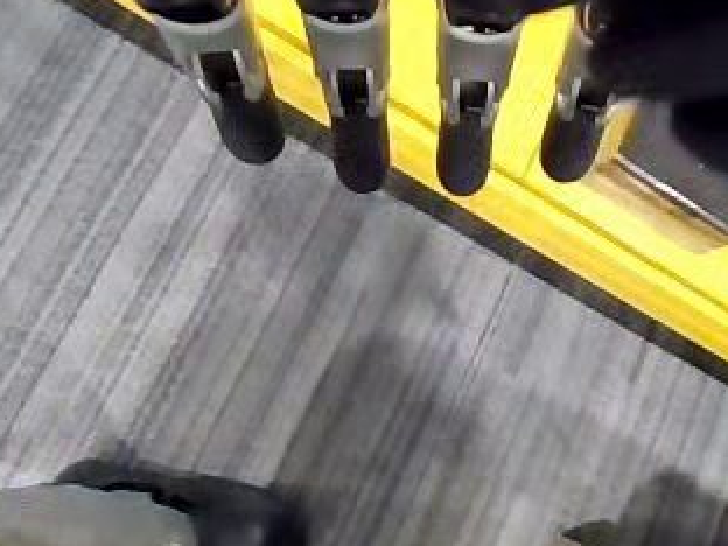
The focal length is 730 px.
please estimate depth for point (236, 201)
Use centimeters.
61.0 cm
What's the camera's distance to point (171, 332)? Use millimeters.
591 mm
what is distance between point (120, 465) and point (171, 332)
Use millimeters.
109 mm
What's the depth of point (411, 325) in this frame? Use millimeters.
619 mm
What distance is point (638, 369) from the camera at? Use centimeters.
64.4 cm
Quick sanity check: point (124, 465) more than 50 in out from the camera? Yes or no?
No
